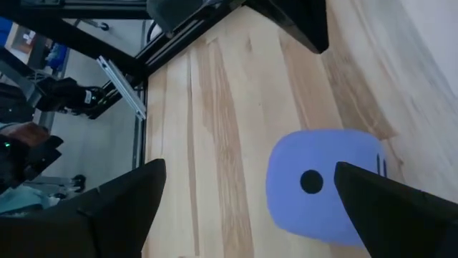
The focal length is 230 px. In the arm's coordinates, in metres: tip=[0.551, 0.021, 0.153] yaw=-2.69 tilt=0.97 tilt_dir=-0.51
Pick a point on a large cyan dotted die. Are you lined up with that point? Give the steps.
Large cyan dotted die: at (304, 203)
Spot straight below the gripper: (312, 188)
Gap right in the image ~ -0.007 m
Gap up in the image ~ -0.010 m
Image right, in the arm's axes = (cos(yaw), sin(yaw)) = (cos(-2.69), sin(-2.69)) = (-0.900, -0.436)
Image up, in the arm's axes = (-sin(yaw), cos(yaw)) = (0.436, -0.900)
Move = gap right * image right + gap up * image up = -0.007 * (-0.900, -0.436) + (-0.010) * (0.436, -0.900) = (0.002, 0.012) m
Target = tip + move = (0.551, 0.021) + (0.002, 0.012) = (0.553, 0.033) m
Length of the move = sqrt(0.002**2 + 0.012**2) = 0.012 m
Lined up (within 0.02 m)? 0.012 < 0.02, so yes
